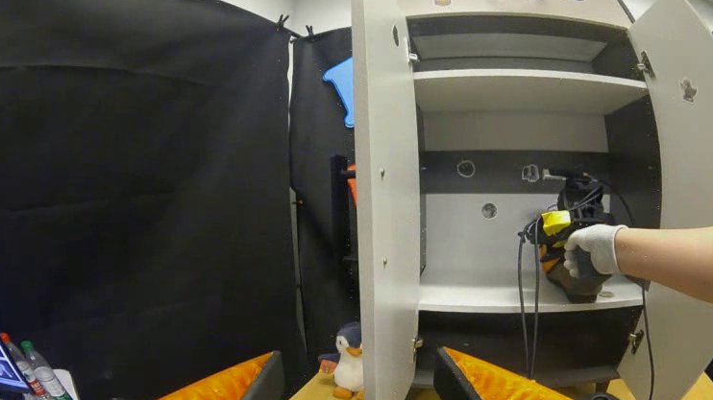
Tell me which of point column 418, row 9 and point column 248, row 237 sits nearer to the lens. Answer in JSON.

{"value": "point column 418, row 9"}

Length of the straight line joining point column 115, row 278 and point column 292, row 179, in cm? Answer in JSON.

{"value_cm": 71.1}

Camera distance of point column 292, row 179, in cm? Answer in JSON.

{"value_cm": 110.0}

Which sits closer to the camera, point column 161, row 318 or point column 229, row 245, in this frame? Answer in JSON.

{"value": "point column 161, row 318"}

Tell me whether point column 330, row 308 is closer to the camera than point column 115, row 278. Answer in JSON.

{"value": false}

